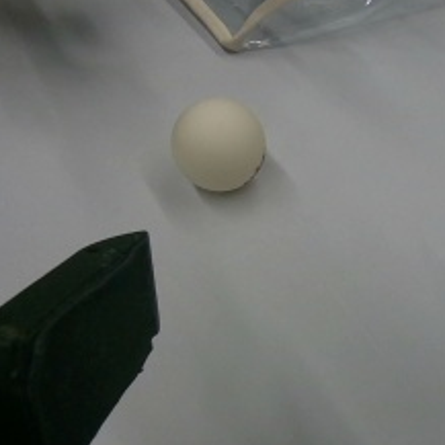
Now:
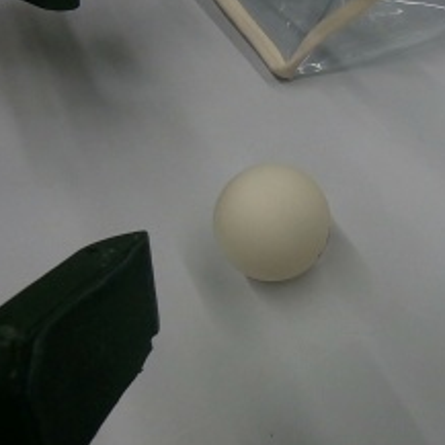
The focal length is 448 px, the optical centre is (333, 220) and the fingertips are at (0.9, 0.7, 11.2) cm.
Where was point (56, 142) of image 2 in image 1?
[29, 95]
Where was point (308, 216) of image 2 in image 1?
[247, 137]
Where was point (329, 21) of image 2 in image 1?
[268, 3]
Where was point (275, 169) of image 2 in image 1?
[222, 102]
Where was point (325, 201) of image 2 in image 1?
[261, 129]
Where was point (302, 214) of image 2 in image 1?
[242, 135]
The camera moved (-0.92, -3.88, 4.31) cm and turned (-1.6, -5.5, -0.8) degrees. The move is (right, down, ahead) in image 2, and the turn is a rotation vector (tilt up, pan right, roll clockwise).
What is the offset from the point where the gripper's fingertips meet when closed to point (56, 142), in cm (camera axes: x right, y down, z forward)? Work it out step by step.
Same point in image 1: (29, 95)
Lens distortion: small
Without the rotation = (29, 95) rotated by (1.6, 5.5, 0.8) degrees = (88, 85)
Disparity in y = 85 - 142 = -57 px
Pixels from centre = 85 - 220 = -135 px
Depth = (focal length × move down - pixels from centre × move ahead) / disparity = (448 × (-3.88) - (-135) × 4.31) / (-57) = (-1738.24 - (-581.85)) / (-57) = -1156.39 / (-57) = 20.3 cm
Right of the camera ≈ -12.7 cm
Down from the camera ≈ -3.6 cm
From the fingertips = (right, down, depth) - fingertips = (-12.7, -3.6, 20.3) - (0.9, 0.7, 11.2) = (-13.6, -4.3, 9.1) cm
Is that point where the fingertips would close? no
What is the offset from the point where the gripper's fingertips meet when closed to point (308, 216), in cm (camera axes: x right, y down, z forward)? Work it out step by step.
Same point in image 1: (247, 137)
Lens distortion: small
Without the rotation = (247, 137) rotated by (1.6, 5.5, 0.8) degrees = (292, 124)
Disparity in y = 124 - 216 = -92 px
Pixels from centre = 124 - 220 = -96 px
Depth = (focal length × move down - pixels from centre × move ahead) / disparity = (448 × (-3.88) - (-96) × 4.31) / (-92) = (-1738.24 - (-413.76)) / (-92) = -1324.48 / (-92) = 14.4 cm
Right of the camera = (x - centre x) × depth / focal length = (308 - 333) × 14.4 / 448 = -0.8 cm
Down from the camera = (y - centre y) × depth / focal length = (216 - 220) × 14.4 / 448 = -0.1 cm
From the fingertips = (right, down, depth) - fingertips = (-0.8, -0.1, 14.4) - (0.9, 0.7, 11.2) = (-1.7, -0.8, 3.2) cm
Is that point where the fingertips would close? no
